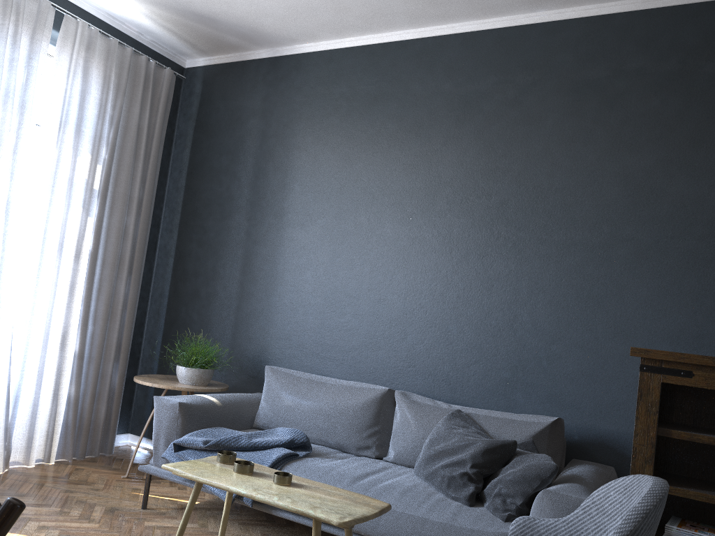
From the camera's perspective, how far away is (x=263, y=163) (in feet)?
14.4

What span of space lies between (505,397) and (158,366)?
103 inches

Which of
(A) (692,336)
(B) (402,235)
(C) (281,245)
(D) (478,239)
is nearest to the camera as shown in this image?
(A) (692,336)

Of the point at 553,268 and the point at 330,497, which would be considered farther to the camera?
the point at 553,268

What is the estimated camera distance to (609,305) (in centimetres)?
315

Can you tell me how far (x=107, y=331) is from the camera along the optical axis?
423 centimetres

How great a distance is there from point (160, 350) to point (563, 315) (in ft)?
9.57

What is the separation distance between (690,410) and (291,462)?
189cm

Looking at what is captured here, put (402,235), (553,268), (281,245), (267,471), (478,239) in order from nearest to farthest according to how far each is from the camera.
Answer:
(267,471) < (553,268) < (478,239) < (402,235) < (281,245)

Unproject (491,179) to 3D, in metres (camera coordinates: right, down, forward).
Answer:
(0.77, -0.57, 3.54)

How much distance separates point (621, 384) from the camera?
10.1ft

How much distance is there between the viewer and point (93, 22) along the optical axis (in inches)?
164

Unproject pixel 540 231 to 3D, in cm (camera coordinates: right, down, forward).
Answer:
(99, -25, 337)

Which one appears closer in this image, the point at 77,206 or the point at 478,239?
the point at 478,239

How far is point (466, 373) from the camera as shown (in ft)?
11.4

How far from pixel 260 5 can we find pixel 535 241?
2221 millimetres

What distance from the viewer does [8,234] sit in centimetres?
353

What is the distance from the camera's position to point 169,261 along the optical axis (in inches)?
185

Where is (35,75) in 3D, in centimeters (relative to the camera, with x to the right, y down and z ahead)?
(-188, -119, 362)

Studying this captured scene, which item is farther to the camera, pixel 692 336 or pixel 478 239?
pixel 478 239

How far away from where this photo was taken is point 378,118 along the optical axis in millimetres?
3966

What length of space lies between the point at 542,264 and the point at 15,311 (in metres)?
3.05

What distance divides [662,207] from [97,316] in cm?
349
